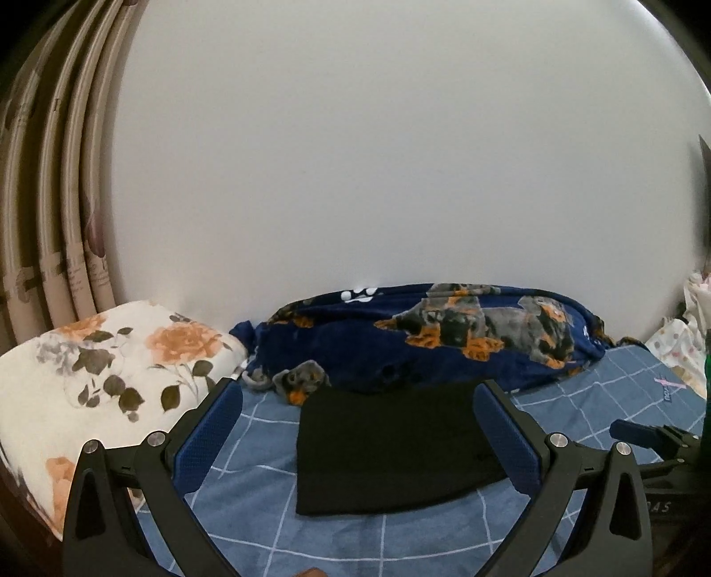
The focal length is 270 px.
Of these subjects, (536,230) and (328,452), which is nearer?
(328,452)

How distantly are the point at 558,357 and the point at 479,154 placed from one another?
446mm

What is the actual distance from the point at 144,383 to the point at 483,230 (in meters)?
0.71

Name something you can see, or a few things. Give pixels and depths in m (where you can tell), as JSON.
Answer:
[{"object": "white floral pillow", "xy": [89, 382]}, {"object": "black pants", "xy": [391, 448], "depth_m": 0.321}, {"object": "navy dog-print blanket", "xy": [445, 337], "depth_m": 0.448}, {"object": "blue checked bedsheet", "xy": [400, 546]}]

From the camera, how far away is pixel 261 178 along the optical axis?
513 mm

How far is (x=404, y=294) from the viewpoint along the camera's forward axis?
549 millimetres

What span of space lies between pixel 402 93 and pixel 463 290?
440 mm

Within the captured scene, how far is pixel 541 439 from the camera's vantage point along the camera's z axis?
6.1 centimetres

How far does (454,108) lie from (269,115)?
0.39 m

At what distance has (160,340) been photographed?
0.45 m

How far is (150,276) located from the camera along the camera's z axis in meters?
0.59

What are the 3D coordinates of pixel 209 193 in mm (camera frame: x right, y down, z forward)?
(-333, -242, 522)

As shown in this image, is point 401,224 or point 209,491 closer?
point 209,491

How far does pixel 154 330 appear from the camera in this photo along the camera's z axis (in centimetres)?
46.9

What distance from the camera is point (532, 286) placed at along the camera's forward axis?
1.806ft

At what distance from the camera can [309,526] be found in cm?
23.3

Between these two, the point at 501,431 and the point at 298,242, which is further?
the point at 298,242

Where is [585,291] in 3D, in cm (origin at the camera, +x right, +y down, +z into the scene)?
(61.9, -2.3, 54.3)
